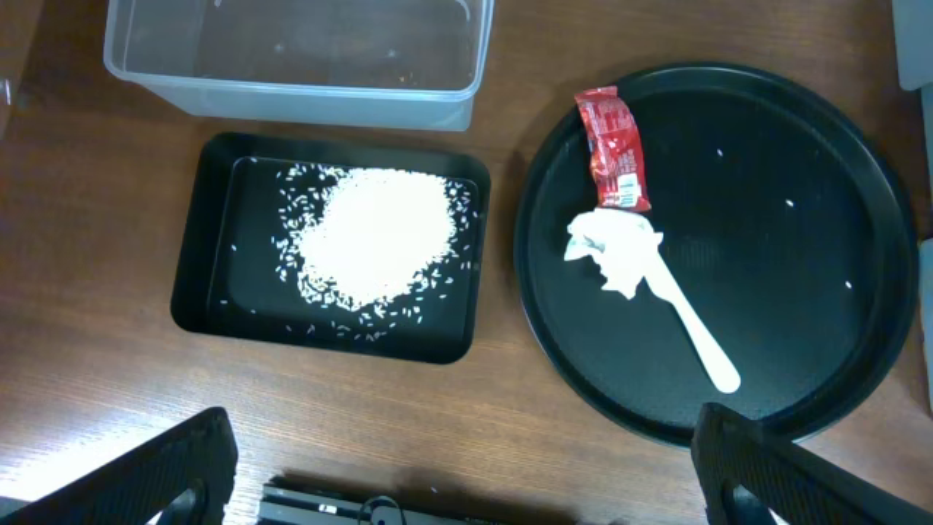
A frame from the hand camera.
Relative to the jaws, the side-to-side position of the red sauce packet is 13.6 centimetres right.
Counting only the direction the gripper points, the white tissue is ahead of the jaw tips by 31.7 centimetres.
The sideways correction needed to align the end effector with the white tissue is 12.9 centimetres right.
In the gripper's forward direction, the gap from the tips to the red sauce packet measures 35.8 centimetres.
